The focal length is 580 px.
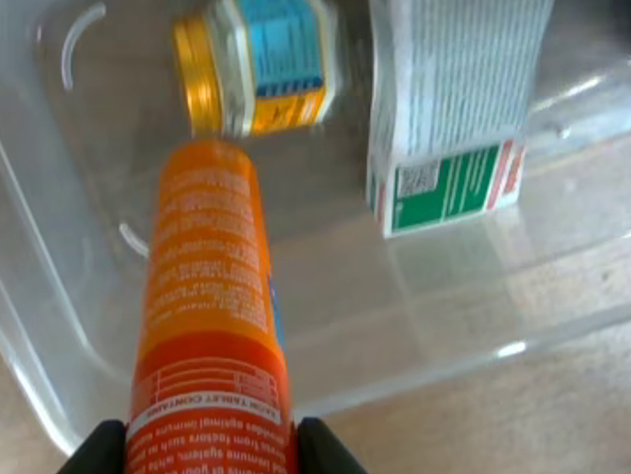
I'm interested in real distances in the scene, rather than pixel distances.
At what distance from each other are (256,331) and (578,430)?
26.1 centimetres

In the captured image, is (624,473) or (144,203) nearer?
(144,203)

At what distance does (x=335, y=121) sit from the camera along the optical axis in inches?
8.95

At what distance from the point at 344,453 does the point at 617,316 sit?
0.244m

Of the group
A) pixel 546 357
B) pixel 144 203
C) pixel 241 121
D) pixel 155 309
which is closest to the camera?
pixel 155 309

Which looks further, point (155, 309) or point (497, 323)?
point (497, 323)

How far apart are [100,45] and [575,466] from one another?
299 mm

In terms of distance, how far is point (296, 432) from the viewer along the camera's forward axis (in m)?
0.091

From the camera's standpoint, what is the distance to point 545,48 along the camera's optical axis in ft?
0.777

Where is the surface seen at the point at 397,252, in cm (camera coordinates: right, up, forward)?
(3.3, -0.7, 25.2)

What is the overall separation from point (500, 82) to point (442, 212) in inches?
2.06

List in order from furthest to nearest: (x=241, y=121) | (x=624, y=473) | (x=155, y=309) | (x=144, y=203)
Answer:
1. (x=624, y=473)
2. (x=144, y=203)
3. (x=241, y=121)
4. (x=155, y=309)

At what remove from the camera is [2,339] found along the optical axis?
12.6 centimetres

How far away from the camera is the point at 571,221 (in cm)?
26.5

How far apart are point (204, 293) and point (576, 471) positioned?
0.282m

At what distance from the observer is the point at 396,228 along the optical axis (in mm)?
215

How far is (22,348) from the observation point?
12.7 cm

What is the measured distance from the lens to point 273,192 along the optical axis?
23.0 centimetres

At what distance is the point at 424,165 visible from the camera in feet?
0.637

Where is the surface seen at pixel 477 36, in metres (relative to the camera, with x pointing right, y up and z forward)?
(0.043, 0.055, 0.167)

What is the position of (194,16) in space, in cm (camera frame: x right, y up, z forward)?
(-3.8, 6.8, 17.4)

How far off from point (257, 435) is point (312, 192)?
0.527ft
